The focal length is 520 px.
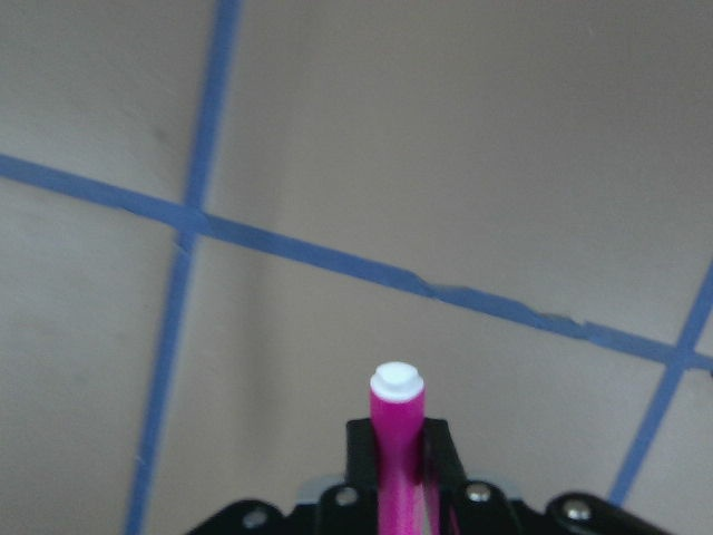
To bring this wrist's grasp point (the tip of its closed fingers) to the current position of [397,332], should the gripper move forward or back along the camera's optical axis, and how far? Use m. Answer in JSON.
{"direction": "forward", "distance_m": 0.085}

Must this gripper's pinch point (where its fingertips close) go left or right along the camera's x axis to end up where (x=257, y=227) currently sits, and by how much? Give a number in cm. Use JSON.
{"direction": "left", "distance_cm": 5.7}

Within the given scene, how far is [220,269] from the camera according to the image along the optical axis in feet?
0.778

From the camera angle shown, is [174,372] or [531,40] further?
[174,372]

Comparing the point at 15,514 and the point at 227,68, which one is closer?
the point at 227,68

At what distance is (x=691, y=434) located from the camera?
25.9cm

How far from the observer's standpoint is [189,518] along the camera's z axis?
0.271m

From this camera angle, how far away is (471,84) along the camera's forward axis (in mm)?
218

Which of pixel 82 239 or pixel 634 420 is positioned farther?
pixel 634 420

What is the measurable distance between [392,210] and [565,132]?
8.1 cm

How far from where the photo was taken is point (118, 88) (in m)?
0.217

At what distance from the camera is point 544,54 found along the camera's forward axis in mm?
215

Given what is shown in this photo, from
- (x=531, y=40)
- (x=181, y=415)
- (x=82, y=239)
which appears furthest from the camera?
(x=181, y=415)

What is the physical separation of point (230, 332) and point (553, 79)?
0.596 ft

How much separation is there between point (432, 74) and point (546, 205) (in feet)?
0.250

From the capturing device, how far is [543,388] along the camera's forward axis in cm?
25.2

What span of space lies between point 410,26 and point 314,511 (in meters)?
0.184

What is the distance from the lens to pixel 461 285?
9.43 inches

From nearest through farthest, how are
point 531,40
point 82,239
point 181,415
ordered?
point 531,40 < point 82,239 < point 181,415

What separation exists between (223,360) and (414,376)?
13.6 centimetres

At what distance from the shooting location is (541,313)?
243 millimetres

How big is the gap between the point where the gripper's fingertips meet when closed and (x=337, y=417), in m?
0.100

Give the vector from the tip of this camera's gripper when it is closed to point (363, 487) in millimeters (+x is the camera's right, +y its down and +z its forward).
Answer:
(-11, -9, -46)

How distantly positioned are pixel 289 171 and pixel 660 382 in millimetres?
204

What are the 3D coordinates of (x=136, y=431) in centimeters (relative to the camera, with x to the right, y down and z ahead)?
(-11.1, 8.2, 25.8)

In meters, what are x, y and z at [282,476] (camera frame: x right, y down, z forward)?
(-0.039, 0.107, 0.264)

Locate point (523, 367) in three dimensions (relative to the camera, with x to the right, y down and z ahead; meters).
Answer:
(0.079, 0.048, 0.250)
